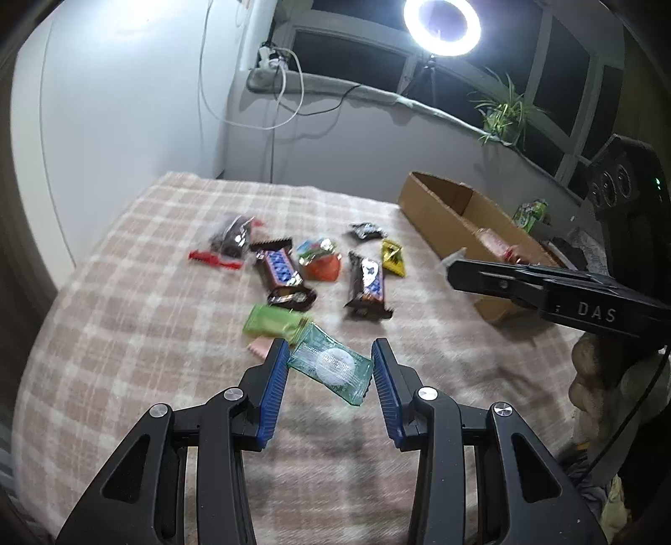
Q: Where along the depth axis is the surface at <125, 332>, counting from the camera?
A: 139 millimetres
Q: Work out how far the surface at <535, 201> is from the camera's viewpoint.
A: 786 millimetres
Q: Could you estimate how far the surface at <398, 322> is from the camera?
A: 210 millimetres
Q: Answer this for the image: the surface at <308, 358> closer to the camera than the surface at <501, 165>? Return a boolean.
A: true
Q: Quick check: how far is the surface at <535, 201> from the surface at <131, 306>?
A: 1234 millimetres
